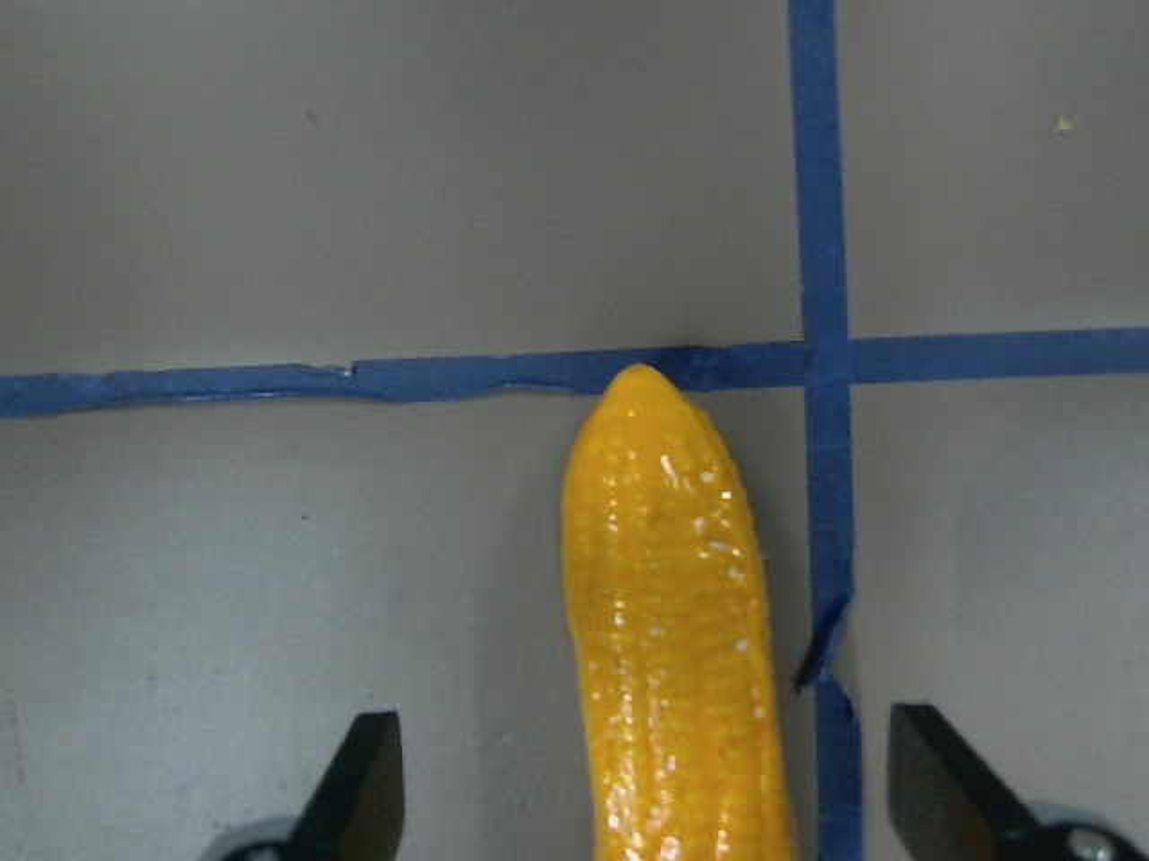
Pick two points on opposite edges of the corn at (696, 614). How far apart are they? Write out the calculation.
Real span ≈ 3.7 cm
Opposite edges: (571, 629), (765, 607)
Span in the image = sqrt((765 - 571)^2 + (629 - 607)^2) = 195 px
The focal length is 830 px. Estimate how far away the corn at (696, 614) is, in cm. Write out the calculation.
Depth = focal length * real span / span in the image = 830 * 3.7 / 195 = 15.7 cm
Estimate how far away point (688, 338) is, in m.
0.183
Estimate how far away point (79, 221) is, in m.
0.185
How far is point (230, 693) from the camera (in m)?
0.191
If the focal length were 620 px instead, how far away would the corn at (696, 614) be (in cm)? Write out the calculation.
Depth = focal length * real span / span in the image = 620 * 3.7 / 195 = 11.8 cm
